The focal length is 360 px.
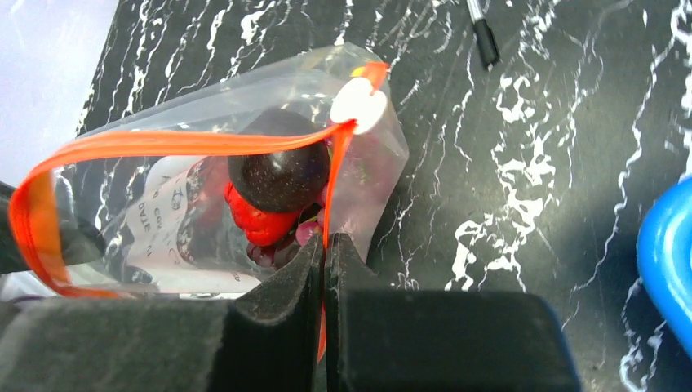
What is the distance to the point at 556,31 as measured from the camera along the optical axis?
297 mm

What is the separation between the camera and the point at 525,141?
0.30m

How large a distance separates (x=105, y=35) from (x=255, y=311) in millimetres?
626

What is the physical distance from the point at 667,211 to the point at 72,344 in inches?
8.34

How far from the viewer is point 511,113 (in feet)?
0.99

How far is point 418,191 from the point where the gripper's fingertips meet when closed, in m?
0.19

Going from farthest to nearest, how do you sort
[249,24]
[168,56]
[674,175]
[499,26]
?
[168,56] → [249,24] → [499,26] → [674,175]

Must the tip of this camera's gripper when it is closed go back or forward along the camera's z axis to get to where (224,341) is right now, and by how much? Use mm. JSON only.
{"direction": "back", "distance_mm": 112}

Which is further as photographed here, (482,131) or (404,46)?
(404,46)

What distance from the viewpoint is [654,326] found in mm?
251

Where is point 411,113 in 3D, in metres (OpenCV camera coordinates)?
(0.062, -0.082, 0.335)

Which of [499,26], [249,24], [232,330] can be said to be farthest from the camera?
[249,24]

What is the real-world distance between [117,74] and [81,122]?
0.10 meters

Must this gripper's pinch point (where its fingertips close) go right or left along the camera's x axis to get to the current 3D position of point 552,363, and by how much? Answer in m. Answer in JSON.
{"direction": "right", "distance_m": 0.026}

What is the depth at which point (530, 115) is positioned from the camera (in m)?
0.30

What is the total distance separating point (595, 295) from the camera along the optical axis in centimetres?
26.6

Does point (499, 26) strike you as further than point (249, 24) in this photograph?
No

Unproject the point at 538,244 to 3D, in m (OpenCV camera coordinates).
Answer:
(0.155, 0.036, 0.284)

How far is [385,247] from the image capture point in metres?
0.33

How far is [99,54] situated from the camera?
524 millimetres

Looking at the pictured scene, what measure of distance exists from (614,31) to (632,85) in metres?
0.05

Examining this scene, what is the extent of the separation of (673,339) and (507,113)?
0.666 ft

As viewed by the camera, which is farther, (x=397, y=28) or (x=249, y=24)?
(x=249, y=24)

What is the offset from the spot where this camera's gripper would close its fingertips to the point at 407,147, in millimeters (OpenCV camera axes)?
(65, -66, 181)

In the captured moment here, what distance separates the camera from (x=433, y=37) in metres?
0.34

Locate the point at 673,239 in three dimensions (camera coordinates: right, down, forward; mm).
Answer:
(144, 18, 154)

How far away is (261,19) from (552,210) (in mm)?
371
